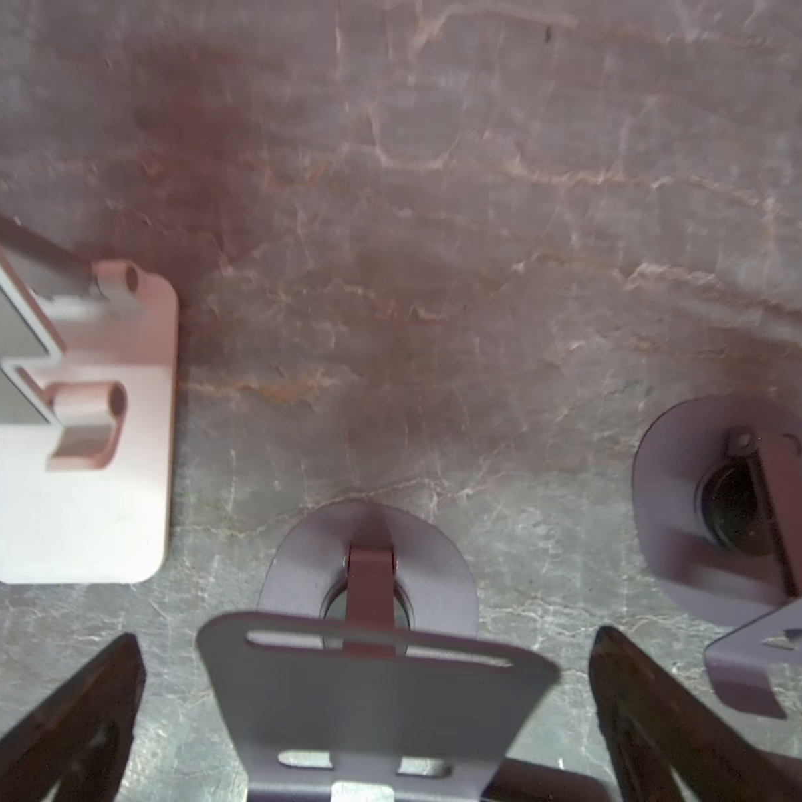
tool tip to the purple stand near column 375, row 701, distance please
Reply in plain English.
From the end effector fingertips to the purple stand near column 375, row 701 it is 1.5 cm.
